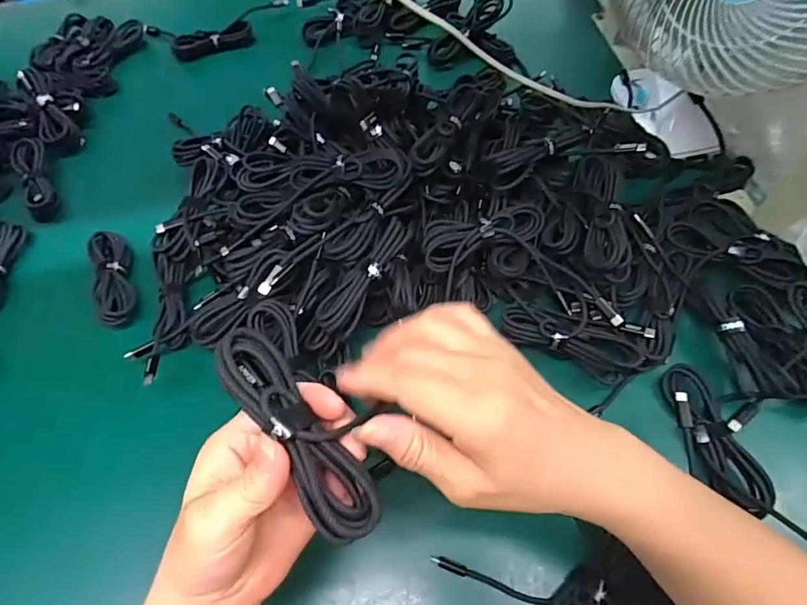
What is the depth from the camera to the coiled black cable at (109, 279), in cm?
46.6
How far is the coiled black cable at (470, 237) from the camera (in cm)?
42.0
